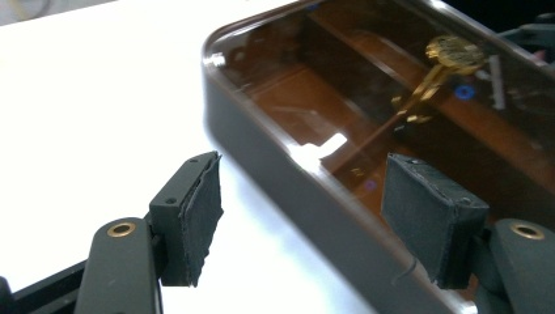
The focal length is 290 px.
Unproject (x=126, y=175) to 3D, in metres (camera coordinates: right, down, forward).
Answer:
(-0.104, 0.013, 0.194)

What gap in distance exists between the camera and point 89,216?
0.573 feet

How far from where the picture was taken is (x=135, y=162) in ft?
0.66

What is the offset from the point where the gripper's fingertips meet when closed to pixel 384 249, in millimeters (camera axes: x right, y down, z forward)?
(39, 35, 16)

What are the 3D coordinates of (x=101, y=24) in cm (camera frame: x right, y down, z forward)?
(-17.3, -13.1, 27.7)

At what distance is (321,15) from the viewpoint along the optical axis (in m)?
0.27

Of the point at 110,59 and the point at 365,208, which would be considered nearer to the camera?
the point at 365,208

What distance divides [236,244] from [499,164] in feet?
0.62

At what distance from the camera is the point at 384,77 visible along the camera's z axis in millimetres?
227

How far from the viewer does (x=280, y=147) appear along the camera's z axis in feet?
0.49

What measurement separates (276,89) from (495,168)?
0.594 feet

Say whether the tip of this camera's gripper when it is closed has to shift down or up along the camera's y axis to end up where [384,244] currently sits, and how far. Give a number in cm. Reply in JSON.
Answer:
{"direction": "down", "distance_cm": 3.2}

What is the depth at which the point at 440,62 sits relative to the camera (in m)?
0.18

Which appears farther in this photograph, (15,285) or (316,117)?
(316,117)

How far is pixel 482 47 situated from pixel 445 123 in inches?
4.79

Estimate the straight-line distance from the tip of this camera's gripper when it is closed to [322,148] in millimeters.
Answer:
123

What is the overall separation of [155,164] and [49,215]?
2.65 inches

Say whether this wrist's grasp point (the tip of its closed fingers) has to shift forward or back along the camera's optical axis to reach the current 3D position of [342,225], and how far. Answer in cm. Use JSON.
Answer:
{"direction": "forward", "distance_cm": 3.3}

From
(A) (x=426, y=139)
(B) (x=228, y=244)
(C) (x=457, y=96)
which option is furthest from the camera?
(C) (x=457, y=96)

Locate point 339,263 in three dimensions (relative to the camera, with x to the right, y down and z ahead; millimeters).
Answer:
(38, 65, 172)

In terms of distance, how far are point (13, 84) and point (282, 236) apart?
0.24 metres

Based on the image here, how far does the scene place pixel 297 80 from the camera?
0.27 meters

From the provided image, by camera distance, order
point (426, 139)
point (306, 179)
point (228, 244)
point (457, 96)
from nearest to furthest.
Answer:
1. point (306, 179)
2. point (228, 244)
3. point (426, 139)
4. point (457, 96)

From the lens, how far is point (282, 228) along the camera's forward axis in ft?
0.63

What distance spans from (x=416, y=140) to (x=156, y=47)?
25.1 cm

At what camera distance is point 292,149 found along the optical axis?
0.491 feet

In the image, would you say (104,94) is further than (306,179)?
Yes
